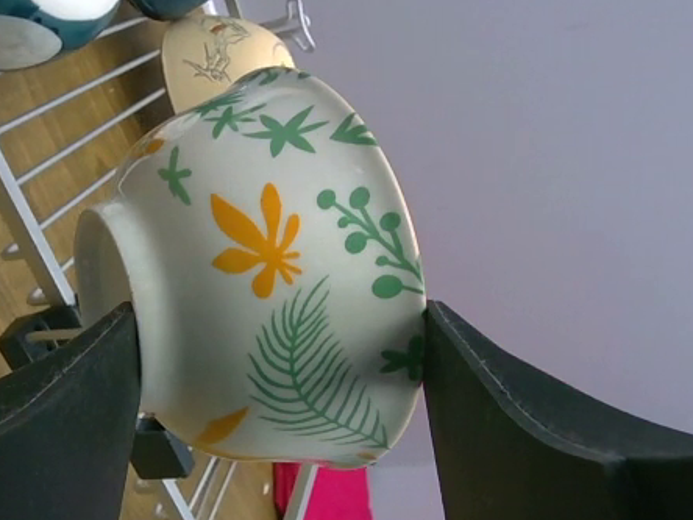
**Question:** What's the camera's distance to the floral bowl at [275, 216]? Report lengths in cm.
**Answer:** Roughly 13.3 cm

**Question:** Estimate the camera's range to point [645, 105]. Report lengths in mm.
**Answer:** Roughly 578 mm

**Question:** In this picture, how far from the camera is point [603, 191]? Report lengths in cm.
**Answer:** Roughly 62.8 cm

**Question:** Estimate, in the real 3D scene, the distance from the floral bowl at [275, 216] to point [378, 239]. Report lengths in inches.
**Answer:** Roughly 0.9 in

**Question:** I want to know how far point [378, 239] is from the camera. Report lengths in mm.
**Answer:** Roughly 136 mm

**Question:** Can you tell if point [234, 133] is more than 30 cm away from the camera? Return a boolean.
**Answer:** False

